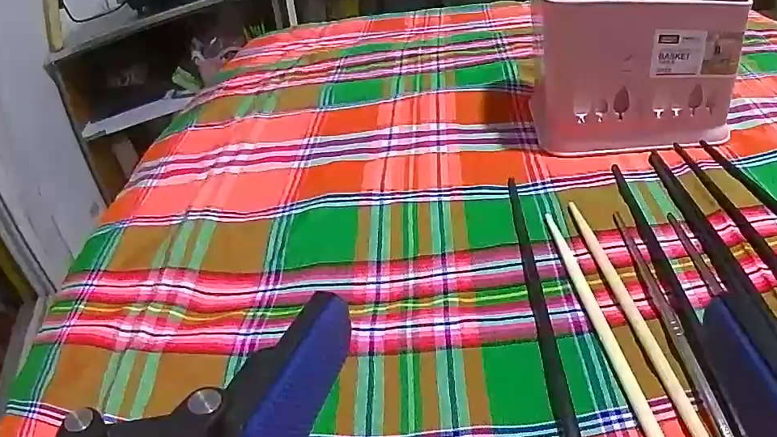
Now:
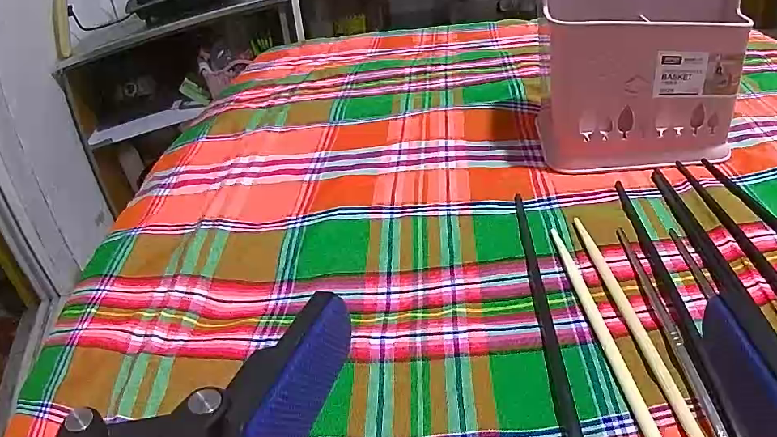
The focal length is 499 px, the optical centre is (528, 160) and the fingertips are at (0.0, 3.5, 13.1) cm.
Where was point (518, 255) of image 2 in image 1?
[512, 242]
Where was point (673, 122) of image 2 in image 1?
[671, 103]
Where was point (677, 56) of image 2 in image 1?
[674, 35]
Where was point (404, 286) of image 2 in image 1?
[394, 276]
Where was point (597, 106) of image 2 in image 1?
[592, 87]
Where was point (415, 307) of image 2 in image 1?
[406, 297]
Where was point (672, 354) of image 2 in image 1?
[671, 344]
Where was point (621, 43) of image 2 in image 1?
[616, 22]
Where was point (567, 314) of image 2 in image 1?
[563, 303]
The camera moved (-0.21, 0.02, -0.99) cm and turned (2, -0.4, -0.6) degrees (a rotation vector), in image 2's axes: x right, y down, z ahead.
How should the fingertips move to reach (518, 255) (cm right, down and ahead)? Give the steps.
In image 1: (512, 242)
Lens distortion: small
Corrected for the turn = (512, 242) rotated by (-2, 0.4, 0.6) degrees = (514, 260)
Parallax in y = 260 − 255 = 5 px, too small to triangulate
Depth ≈ 28.4 cm
Right of the camera = (x − centre x) × depth / focal length = (518 − 528) × 28.4 / 499 = -0.6 cm
Down from the camera = (y − centre y) × depth / focal length = (255 − 160) × 28.4 / 499 = 5.4 cm
Offset = (right, down, depth) − fingertips = (-0.6, 5.4, 28.4) − (0.0, 3.5, 13.1) = (-0.6, 1.9, 15.3) cm
If I closed now, would that point be between the fingertips? no
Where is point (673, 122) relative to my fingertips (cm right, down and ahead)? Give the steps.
In image 1: (671, 103)
Lens distortion: small
Corrected for the turn = (671, 103) rotated by (-2, 0.4, 0.6) degrees = (675, 122)
Parallax in x = 675 − 673 = 2 px, too small to triangulate
Depth ≈ 35.3 cm
Right of the camera ≈ 10.6 cm
Down from the camera ≈ -2.7 cm
Offset = (right, down, depth) − fingertips = (10.6, -2.7, 35.3) − (0.0, 3.5, 13.1) = (10.6, -6.2, 22.2) cm
If I closed now, would that point be between the fingertips? no
